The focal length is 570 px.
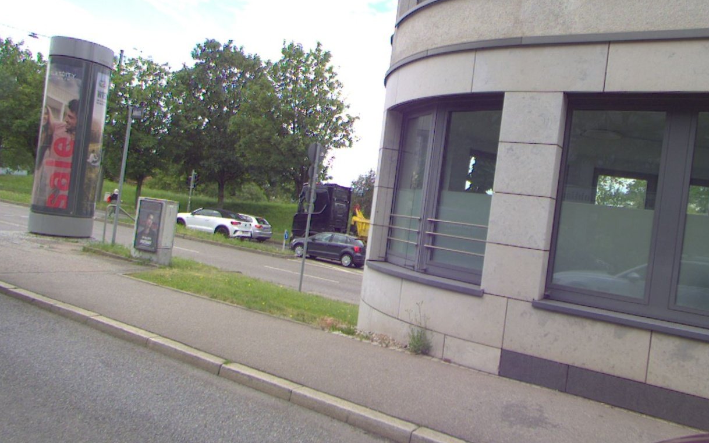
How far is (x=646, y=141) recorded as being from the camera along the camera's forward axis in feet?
26.8

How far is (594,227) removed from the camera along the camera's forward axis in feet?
17.7

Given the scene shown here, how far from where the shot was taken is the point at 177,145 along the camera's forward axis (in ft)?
140

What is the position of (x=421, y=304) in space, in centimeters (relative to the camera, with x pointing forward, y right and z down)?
(632, 76, 88)

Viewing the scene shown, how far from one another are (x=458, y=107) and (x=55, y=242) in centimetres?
1118

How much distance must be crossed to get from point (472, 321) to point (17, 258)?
7946mm

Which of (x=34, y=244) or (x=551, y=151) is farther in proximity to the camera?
(x=34, y=244)

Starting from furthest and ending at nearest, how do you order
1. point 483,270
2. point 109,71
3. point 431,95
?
point 109,71, point 431,95, point 483,270

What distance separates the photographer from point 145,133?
4091 centimetres

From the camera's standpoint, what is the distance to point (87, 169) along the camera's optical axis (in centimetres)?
1530

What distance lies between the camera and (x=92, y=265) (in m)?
10.2

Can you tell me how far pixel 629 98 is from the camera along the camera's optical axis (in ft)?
17.1

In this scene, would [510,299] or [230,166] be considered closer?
[510,299]

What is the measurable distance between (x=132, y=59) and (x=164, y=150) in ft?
19.8

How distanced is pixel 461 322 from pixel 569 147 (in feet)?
6.66

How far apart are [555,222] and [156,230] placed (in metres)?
7.72

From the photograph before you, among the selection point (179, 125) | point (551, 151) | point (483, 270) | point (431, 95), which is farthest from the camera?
point (179, 125)

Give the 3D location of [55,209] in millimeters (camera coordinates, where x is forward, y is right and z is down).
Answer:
(14967, -7387, -276)

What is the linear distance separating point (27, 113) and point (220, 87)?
48.6ft

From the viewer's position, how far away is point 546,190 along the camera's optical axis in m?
5.46

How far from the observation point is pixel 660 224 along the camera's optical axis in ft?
16.5

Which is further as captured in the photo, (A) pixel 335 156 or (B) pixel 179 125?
(B) pixel 179 125

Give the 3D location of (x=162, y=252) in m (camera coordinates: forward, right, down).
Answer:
(10.90, -3.49, 0.54)
